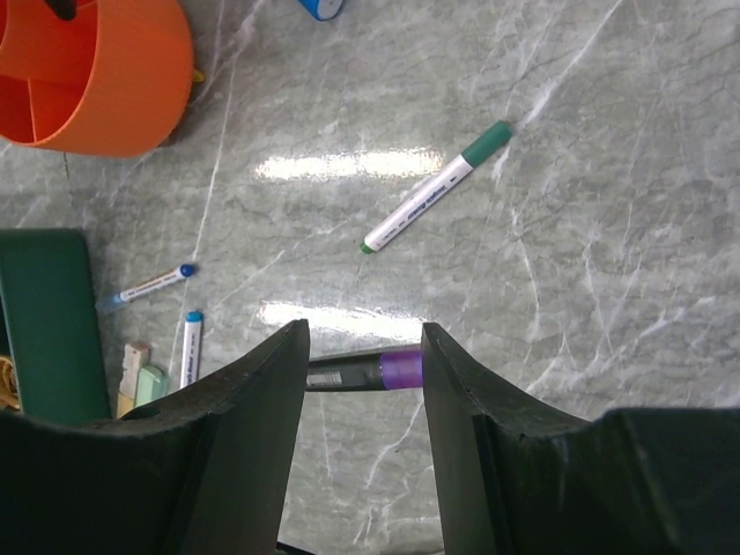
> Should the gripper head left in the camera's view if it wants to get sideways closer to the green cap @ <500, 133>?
no
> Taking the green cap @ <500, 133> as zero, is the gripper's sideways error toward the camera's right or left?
left
